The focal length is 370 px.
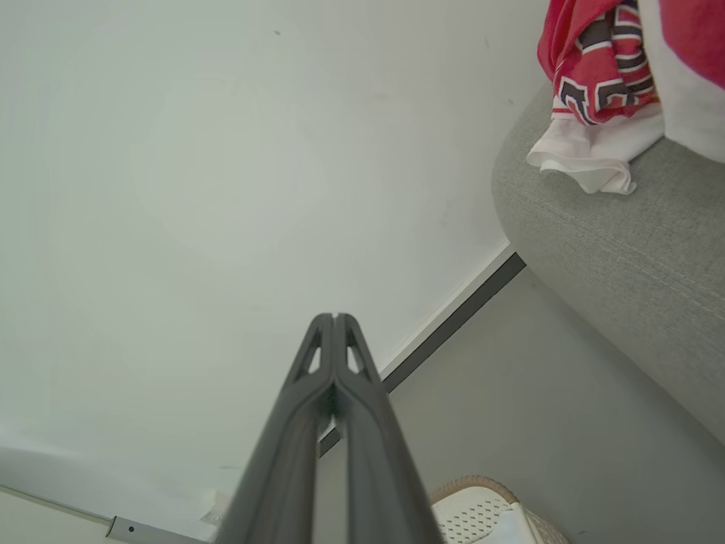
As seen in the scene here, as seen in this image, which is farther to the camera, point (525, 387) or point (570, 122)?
point (525, 387)

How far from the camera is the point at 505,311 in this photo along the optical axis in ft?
2.402

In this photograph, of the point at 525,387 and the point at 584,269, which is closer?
the point at 584,269

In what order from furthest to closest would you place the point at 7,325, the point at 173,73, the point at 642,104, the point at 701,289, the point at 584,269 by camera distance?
the point at 7,325
the point at 173,73
the point at 584,269
the point at 642,104
the point at 701,289

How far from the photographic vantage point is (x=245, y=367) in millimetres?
775

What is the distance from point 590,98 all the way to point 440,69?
0.399 meters

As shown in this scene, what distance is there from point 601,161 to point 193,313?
68.5 cm

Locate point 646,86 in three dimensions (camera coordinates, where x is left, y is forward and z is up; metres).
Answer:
(-0.157, 0.215, 0.103)

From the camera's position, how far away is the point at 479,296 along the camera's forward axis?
0.761 meters

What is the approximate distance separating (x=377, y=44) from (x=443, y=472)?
0.698m

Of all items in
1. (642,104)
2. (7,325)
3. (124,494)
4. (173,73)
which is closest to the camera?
(642,104)

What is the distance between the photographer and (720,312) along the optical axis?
182 mm

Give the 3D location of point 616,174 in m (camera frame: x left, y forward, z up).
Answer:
(-0.160, 0.244, 0.061)

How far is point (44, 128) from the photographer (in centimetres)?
53.0

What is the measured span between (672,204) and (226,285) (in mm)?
644

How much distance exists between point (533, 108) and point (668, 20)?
0.231 m

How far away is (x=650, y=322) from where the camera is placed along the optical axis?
0.750 ft

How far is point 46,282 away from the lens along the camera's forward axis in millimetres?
632

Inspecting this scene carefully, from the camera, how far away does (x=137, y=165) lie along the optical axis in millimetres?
574

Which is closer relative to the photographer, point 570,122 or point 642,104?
point 642,104

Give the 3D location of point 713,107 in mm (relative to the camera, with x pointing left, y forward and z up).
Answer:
(-143, 157, 67)

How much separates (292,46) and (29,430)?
101.8 cm

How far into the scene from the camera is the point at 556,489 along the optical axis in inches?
19.03
